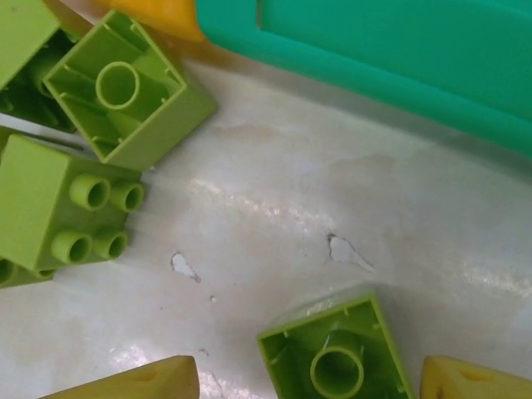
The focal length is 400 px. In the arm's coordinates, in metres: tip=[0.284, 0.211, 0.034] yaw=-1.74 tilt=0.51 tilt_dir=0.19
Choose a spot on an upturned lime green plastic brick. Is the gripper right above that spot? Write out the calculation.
Upturned lime green plastic brick: at (337, 379)
Where the gripper would land: (314, 366)
Offset right in the picture ≈ 0.005 m
Offset up in the picture ≈ -0.004 m
Picture right, in the arm's axes = (cos(yaw), sin(yaw)) = (cos(-1.74), sin(-1.74)) = (-0.168, -0.986)
Picture up, in the arm's axes = (-sin(yaw), cos(yaw)) = (0.986, -0.168)
Move = offset right × picture right + offset up × picture up = 0.005 × (-0.168, -0.986) + (-0.004) × (0.986, -0.168) = (-0.005, -0.004) m
Goal = tip + move = (0.284, 0.211) + (-0.005, -0.004) = (0.279, 0.207) m
Distance to move = √((-0.005)² + (-0.004)²) = 0.006 m
Lined up (within 0.02 m)? 0.006 < 0.02, so yes
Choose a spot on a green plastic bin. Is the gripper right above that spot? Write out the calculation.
Green plastic bin: at (439, 42)
Where the gripper would land: (314, 366)
Offset right in the picture ≈ 0.028 m
Offset up in the picture ≈ 0.069 m
Picture right, in the arm's axes = (cos(yaw), sin(yaw)) = (cos(-1.74), sin(-1.74)) = (-0.168, -0.986)
Picture up, in the arm's axes = (-sin(yaw), cos(yaw)) = (0.986, -0.168)
Move = offset right × picture right + offset up × picture up = 0.028 × (-0.168, -0.986) + 0.069 × (0.986, -0.168) = (0.063, -0.039) m
Goal = tip + move = (0.284, 0.211) + (0.063, -0.039) = (0.347, 0.172) m
Distance to move = √(0.063² + (-0.039)²) = 0.074 m
Lined up (within 0.02 m)? 0.074 ≥ 0.02, so no
